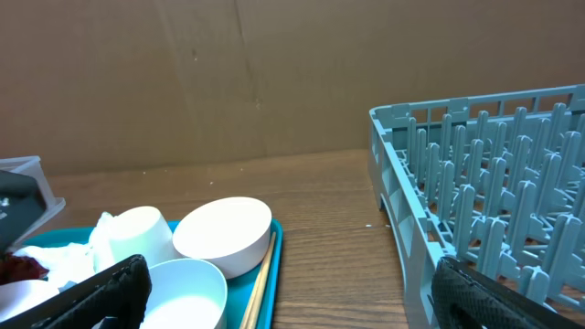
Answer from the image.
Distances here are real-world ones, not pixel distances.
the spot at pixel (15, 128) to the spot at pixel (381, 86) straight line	84.9 cm.
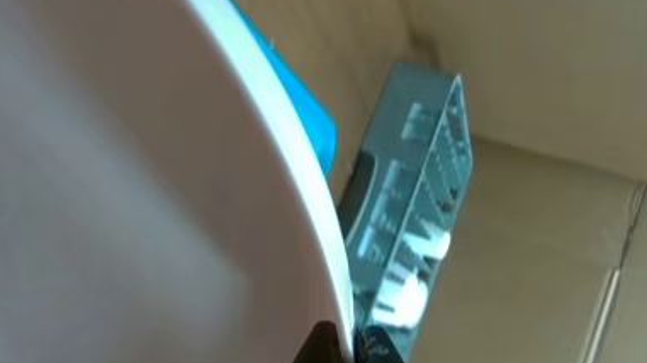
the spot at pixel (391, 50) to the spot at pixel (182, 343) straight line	74.2 cm.
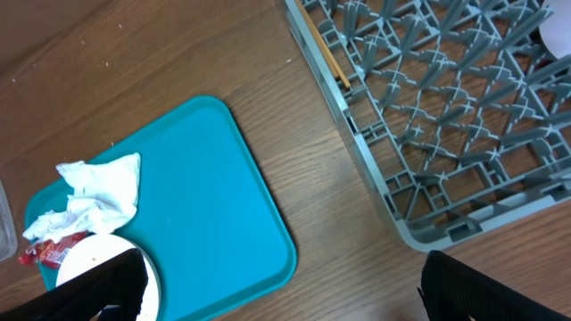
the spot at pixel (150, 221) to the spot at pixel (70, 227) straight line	10.9 cm.
